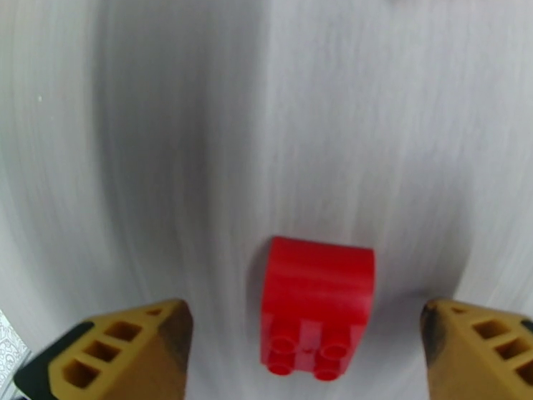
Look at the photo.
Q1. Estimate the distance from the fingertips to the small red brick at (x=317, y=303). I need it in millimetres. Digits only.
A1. 20

